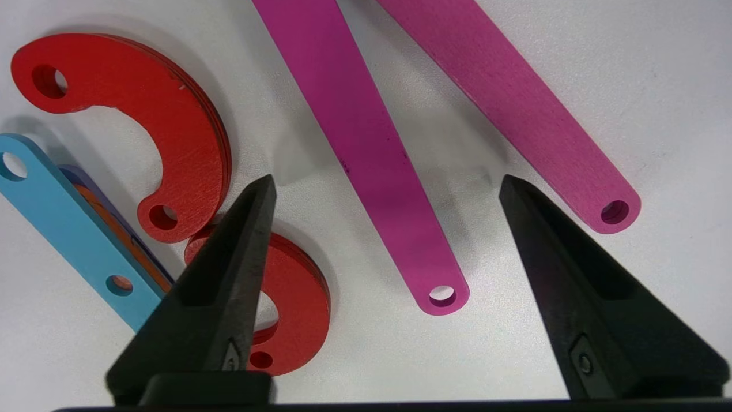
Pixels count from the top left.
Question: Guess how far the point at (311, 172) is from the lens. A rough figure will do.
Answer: 13 centimetres

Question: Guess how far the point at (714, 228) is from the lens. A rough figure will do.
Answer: 13 centimetres

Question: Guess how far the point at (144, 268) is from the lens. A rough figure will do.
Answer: 14 centimetres

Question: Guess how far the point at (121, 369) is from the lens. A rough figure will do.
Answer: 6 centimetres

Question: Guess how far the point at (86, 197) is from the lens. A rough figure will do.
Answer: 12 centimetres

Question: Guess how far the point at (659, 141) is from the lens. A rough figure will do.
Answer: 12 centimetres

